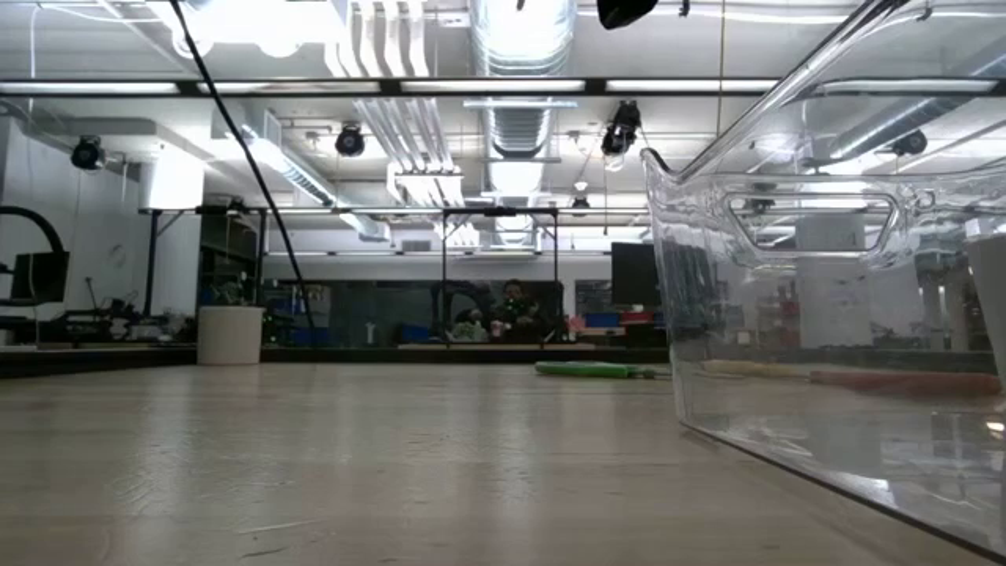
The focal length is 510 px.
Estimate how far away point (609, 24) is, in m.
0.35
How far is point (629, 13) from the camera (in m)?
0.33
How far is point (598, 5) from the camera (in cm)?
35.2
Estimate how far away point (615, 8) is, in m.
0.33
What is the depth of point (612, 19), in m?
0.34
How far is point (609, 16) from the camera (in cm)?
33.7
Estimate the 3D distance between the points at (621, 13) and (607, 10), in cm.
2.7
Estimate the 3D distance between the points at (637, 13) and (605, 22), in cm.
2.2
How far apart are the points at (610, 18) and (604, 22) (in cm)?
1.1
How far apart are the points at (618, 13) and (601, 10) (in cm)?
2.7
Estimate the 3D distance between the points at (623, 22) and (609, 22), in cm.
1.1
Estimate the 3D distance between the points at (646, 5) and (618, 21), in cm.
2.4
